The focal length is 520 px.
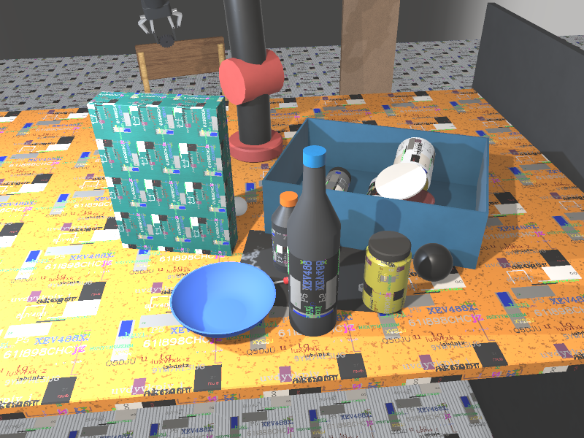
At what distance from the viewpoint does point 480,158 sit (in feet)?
3.682

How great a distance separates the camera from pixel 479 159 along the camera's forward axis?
112.4 centimetres

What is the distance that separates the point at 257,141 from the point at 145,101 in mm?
460

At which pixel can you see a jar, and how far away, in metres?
(386, 271), 0.786 metres

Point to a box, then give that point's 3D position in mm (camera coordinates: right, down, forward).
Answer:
(167, 170), at (-212, -83, 884)

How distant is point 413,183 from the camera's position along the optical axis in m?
0.973

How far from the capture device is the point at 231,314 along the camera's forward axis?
2.761 feet

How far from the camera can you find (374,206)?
92.1 centimetres

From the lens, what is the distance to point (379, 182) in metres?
1.002

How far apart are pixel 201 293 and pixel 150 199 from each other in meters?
0.195

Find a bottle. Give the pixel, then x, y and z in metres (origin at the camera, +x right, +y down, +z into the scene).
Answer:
(313,252), at (0.029, 0.045, 0.711)

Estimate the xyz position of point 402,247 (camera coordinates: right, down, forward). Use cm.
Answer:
(16.7, 4.4, 78.5)

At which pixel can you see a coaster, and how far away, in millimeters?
(401, 181), 987 millimeters

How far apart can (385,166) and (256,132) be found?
0.320 meters

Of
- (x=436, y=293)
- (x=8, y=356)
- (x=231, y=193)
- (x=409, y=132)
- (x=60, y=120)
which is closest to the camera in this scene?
(x=8, y=356)

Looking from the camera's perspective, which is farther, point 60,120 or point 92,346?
point 60,120

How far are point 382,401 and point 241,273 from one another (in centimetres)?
113.2

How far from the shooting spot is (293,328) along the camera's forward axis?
0.816 metres

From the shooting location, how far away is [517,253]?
966mm

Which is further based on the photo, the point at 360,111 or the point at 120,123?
the point at 360,111

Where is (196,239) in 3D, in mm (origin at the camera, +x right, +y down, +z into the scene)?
(-176, 38, 961)
